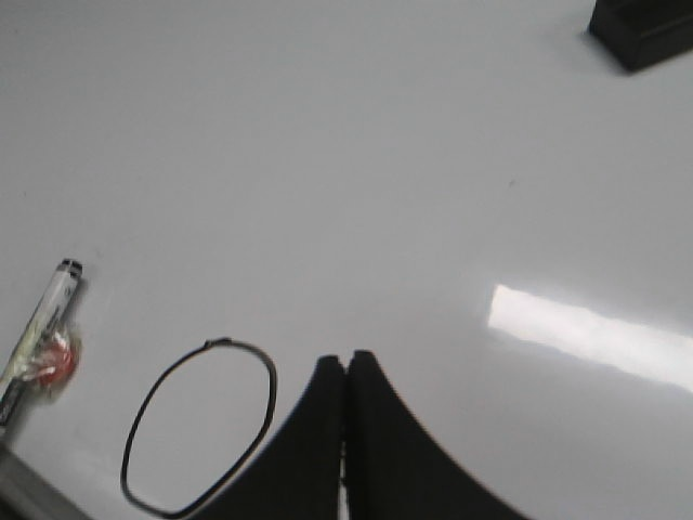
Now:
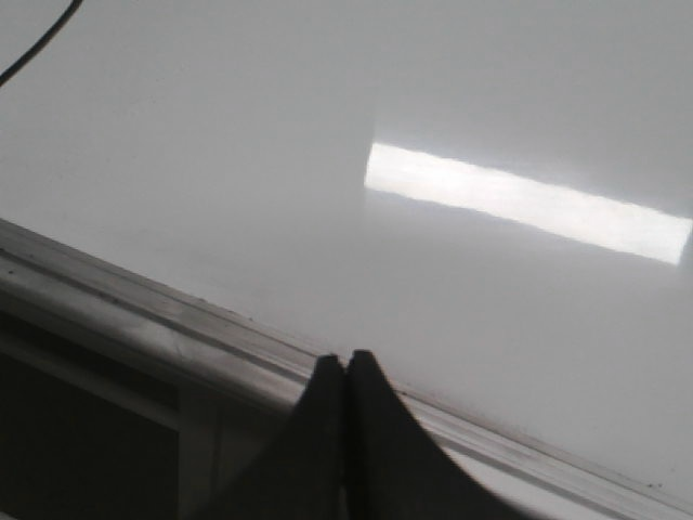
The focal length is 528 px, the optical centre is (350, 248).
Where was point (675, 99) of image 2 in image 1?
out of view
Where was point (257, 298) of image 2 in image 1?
out of view
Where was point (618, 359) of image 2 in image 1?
out of view
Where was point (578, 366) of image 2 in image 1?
out of view
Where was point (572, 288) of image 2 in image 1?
out of view
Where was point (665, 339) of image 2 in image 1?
out of view
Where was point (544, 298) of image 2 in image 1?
out of view
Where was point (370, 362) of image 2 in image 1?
on the gripper
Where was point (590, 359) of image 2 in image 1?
out of view
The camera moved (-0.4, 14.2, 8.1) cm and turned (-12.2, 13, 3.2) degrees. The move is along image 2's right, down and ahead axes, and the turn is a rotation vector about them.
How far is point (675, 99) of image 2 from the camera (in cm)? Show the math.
Match in image 1: out of view, so can't triangulate
Depth ≈ 19.5 cm
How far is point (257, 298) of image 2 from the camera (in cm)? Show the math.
Match in image 1: out of view, so can't triangulate
Depth ≈ 17.6 cm
